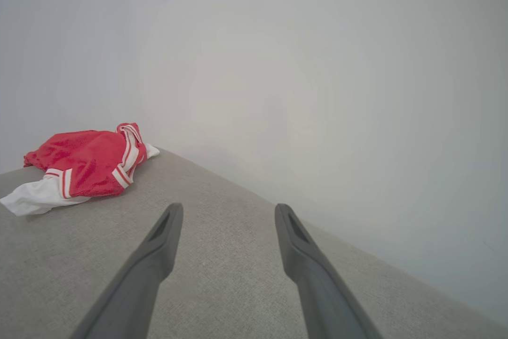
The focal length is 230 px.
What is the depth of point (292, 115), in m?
0.491
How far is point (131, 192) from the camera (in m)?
0.379
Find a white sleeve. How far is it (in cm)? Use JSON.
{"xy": [35, 197], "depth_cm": 30.3}
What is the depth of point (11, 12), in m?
0.590
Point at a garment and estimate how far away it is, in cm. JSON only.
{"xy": [89, 160], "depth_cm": 35.7}
